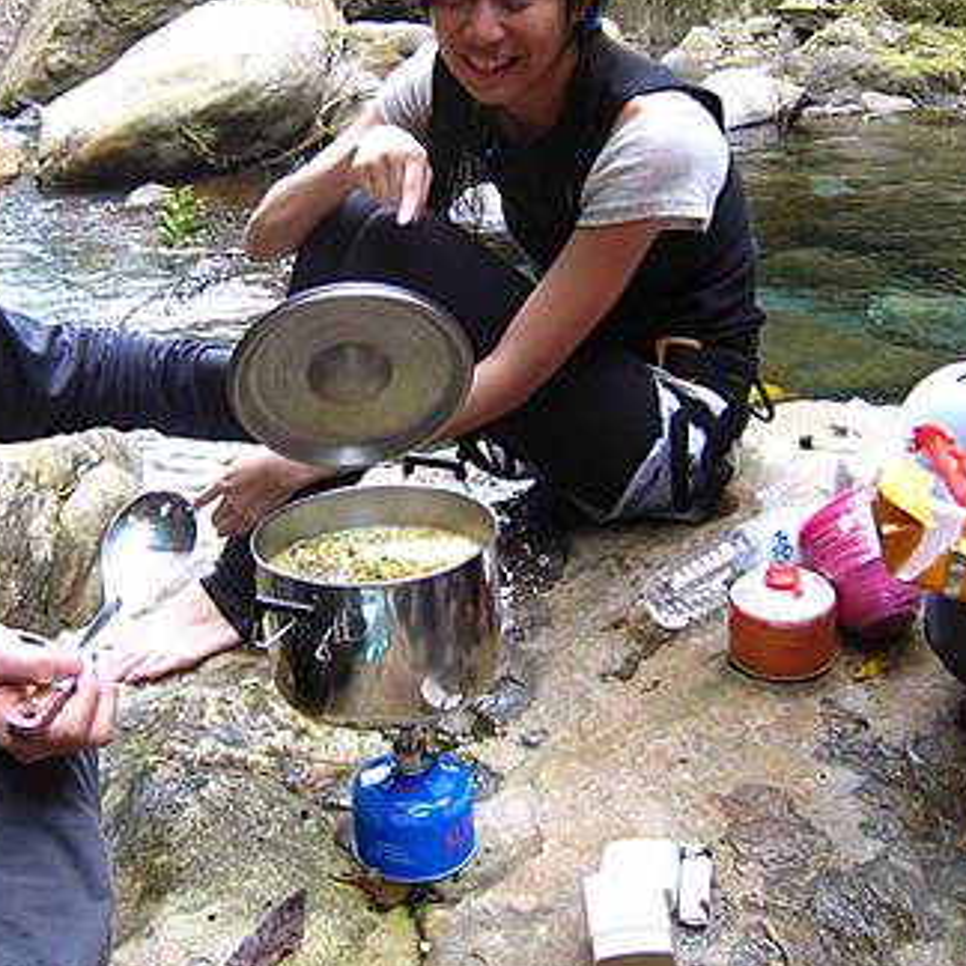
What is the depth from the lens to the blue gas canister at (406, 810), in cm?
200.5
